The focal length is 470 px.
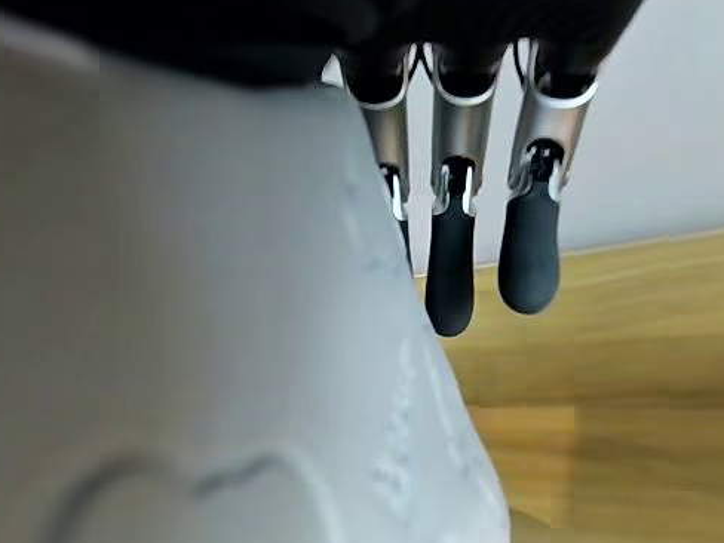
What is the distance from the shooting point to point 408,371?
82mm

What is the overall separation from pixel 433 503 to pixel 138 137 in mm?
75

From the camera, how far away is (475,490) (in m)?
0.095

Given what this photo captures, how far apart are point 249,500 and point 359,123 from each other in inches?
2.34

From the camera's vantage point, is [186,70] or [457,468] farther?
[457,468]

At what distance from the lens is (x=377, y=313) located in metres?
0.075

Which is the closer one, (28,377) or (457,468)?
(28,377)

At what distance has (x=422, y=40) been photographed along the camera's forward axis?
7.2 cm

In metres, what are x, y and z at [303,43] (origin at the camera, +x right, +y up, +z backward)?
(-0.008, 0.030, -0.063)

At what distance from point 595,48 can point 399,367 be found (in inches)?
2.43

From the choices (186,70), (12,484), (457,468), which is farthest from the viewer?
(457,468)

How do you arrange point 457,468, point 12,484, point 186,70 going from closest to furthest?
1. point 12,484
2. point 186,70
3. point 457,468

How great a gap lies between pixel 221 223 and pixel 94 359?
0.021 metres

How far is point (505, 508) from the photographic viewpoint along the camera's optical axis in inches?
4.34

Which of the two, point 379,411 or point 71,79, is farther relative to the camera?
point 379,411

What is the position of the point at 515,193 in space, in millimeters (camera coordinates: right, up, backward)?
(39, 20, -120)

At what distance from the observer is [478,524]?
0.308ft

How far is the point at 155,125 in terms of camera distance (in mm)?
55

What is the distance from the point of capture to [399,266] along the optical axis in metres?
0.081

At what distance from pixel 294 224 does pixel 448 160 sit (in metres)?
0.079

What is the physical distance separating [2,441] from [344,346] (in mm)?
42

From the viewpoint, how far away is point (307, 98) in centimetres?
7.2

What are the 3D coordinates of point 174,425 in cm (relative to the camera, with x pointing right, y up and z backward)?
(-2.1, -1.7, -5.3)
